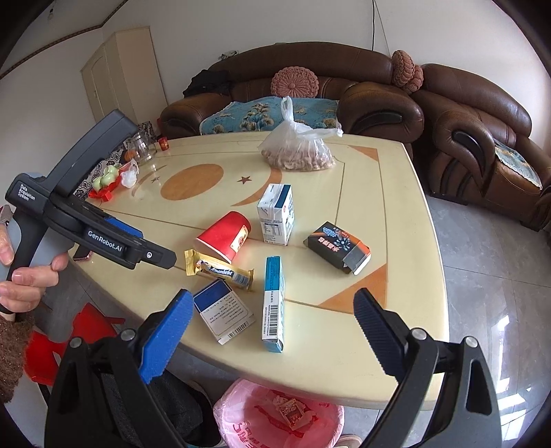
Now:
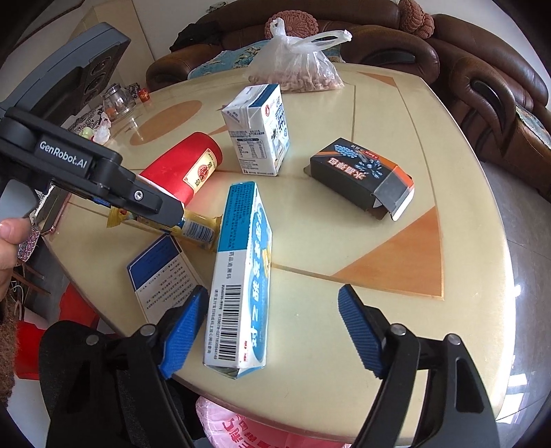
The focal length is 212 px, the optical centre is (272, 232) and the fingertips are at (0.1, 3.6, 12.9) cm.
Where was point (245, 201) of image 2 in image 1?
[276, 267]
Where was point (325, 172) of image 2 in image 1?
[316, 246]
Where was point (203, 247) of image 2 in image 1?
[243, 288]
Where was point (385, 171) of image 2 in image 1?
[351, 246]
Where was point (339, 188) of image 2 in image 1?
[323, 255]
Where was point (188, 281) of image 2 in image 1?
[238, 306]
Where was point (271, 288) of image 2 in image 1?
[284, 312]
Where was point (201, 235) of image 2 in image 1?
[242, 281]
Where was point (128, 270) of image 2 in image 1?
[193, 299]
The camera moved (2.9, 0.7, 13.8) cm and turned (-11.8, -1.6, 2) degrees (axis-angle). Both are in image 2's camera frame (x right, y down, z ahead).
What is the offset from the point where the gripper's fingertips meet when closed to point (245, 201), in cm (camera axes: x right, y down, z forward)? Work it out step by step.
In image 1: (276, 267)
Lens distortion: small
Corrected for the turn = (276, 267) rotated by (11.8, 1.6, -2) degrees = (282, 223)
Parallax in x = 282 - 245 = 37 px
Pixels from centre = 282 - 272 = 10 px
Depth = (focal length * move right - pixels from centre * move ahead) / parallax = (212 * 2.9 - 10 * 13.8) / 37 = (614.8 - 138) / 37 = 476.8 / 37 = 12.9 cm
Right of the camera = (x - centre x) * depth / focal length = (245 - 272) * 12.9 / 212 = -1.6 cm
Down from the camera = (y - centre y) * depth / focal length = (201 - 232) * 12.9 / 212 = -1.9 cm
From the fingertips = (right, down, depth) - fingertips = (-1.6, -1.9, 12.9) - (0.1, 3.6, 12.9) = (-1.7, -5.5, 0.0) cm
Would the fingertips close on that exact spot? no
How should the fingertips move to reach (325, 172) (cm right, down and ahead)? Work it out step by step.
In image 1: (316, 246)
Lens distortion: too large to triangulate
Depth: about 19.1 cm
Right of the camera: about 5.0 cm
Down from the camera: about -5.7 cm
From the fingertips = (right, down, depth) - fingertips = (5.0, -5.7, 19.1) - (0.1, 3.6, 12.9) = (4.9, -9.3, 6.2) cm
Would the fingertips close on that exact spot? no
